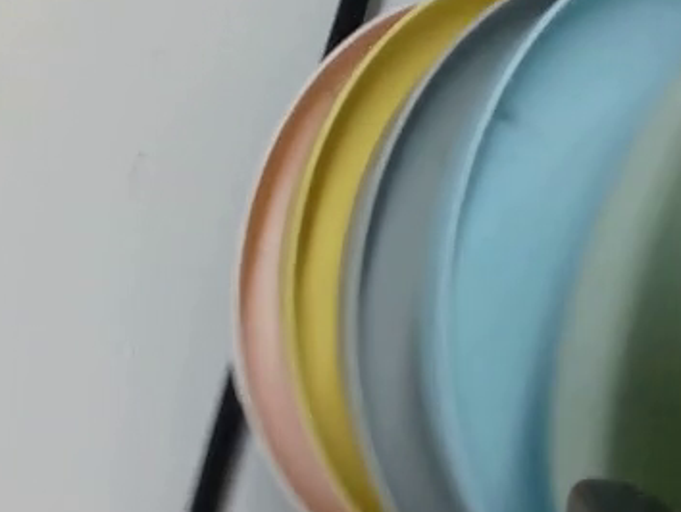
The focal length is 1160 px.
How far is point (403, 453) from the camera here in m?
0.292

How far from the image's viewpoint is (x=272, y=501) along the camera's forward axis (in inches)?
19.37

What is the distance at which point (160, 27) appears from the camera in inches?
17.43

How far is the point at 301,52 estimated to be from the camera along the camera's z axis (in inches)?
19.02

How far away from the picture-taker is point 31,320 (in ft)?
1.356

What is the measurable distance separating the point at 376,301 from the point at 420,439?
0.120 ft

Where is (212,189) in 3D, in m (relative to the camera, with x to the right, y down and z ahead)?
(-0.051, -0.026, 0.458)

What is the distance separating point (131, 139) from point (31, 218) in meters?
0.050

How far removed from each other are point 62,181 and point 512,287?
0.650ft

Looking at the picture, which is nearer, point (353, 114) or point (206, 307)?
point (353, 114)

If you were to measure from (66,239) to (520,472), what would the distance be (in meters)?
0.209

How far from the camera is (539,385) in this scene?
0.941 feet

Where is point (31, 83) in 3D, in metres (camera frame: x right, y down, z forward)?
(-0.110, -0.062, 0.410)

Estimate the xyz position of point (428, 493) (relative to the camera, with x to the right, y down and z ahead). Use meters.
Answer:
(0.022, 0.059, 0.291)

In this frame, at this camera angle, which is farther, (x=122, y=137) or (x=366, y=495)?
(x=122, y=137)

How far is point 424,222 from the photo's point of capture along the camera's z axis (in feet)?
0.943

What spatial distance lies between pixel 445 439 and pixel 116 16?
232 mm

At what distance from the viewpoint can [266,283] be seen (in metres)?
0.339

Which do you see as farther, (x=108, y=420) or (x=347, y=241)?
(x=108, y=420)

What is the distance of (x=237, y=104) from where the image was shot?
0.465m
